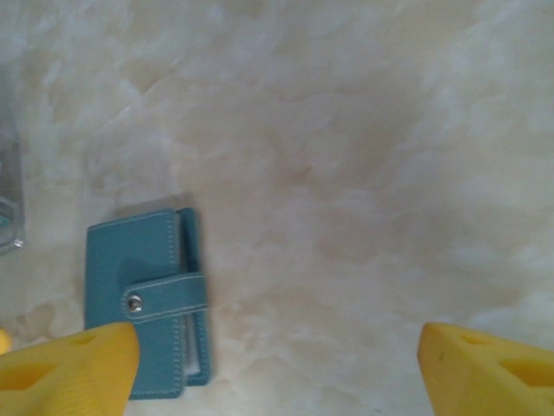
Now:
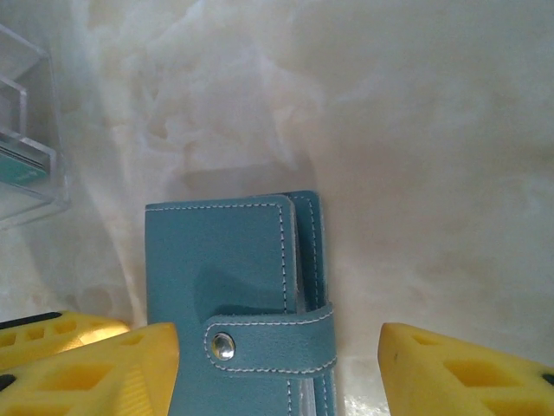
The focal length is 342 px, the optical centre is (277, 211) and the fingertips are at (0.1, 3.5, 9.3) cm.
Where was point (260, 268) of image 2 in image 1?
[157, 251]
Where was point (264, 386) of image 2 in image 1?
[161, 325]
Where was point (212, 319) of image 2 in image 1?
[128, 287]
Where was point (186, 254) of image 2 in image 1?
[113, 252]
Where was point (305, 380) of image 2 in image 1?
[187, 317]
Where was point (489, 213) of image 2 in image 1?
[280, 208]
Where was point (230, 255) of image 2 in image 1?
[140, 247]
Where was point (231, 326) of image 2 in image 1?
[140, 289]
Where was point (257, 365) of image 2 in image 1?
[156, 311]
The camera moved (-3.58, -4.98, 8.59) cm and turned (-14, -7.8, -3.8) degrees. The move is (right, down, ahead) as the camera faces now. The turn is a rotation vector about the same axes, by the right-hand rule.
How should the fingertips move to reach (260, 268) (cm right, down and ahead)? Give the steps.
Same point in image 1: (157, 251)
Lens distortion: small
With the camera's turn undone = (157, 251) rotated by (14, 7.8, 3.8) degrees = (207, 161)
Shift in y = 161 - 268 = -107 px
Pixels from centre = 161 - 211 = -50 px
Depth = (focal length * move down - pixels from centre * move ahead) / shift = (342 * (-4.98) - (-50) * 8.59) / (-107) = (-1703.16 - (-429.5)) / (-107) = -1273.66 / (-107) = 11.9 cm
Right of the camera = (x - centre x) * depth / focal length = (260 - 277) * 11.9 / 342 = -0.6 cm
Down from the camera = (y - centre y) * depth / focal length = (268 - 211) * 11.9 / 342 = 2.0 cm
From the fingertips = (right, down, depth) - fingertips = (-0.6, 2.0, 11.9) - (0.1, 3.5, 9.3) = (-0.7, -1.5, 2.6) cm
Would closing now pinch that exact spot? no
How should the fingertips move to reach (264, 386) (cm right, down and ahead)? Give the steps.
Same point in image 1: (161, 325)
Lens distortion: small
With the camera's turn undone = (161, 325) rotated by (14, 7.8, 3.8) degrees = (211, 229)
Shift in y = 229 - 386 = -157 px
Pixels from centre = 229 - 211 = 18 px
Depth = (focal length * move down - pixels from centre * move ahead) / shift = (342 * (-4.98) - 18 * 8.59) / (-157) = (-1703.16 - 154.62) / (-157) = -1857.78 / (-157) = 11.8 cm
Right of the camera = (x - centre x) * depth / focal length = (264 - 277) * 11.8 / 342 = -0.4 cm
Down from the camera = (y - centre y) * depth / focal length = (386 - 211) * 11.8 / 342 = 6.0 cm
From the fingertips = (right, down, depth) - fingertips = (-0.4, 6.0, 11.8) - (0.1, 3.5, 9.3) = (-0.5, 2.5, 2.5) cm
Would closing now pinch that exact spot? no
